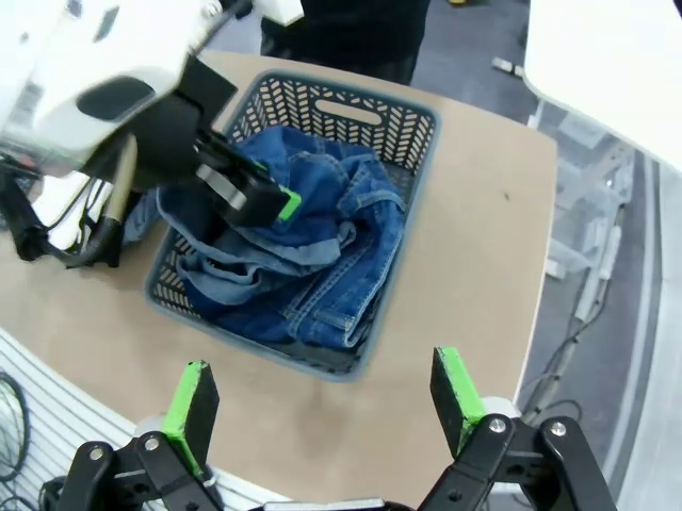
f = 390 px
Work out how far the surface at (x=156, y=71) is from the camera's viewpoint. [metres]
Around 0.103 metres.
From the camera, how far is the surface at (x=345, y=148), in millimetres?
Around 484 millimetres.
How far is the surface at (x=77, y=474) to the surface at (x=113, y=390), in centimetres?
Around 44.1 centimetres.
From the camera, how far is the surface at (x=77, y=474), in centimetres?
Around 7.2 centimetres.
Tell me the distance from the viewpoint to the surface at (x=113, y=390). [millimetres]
Around 431 millimetres.
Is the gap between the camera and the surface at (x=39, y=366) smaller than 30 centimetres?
No.
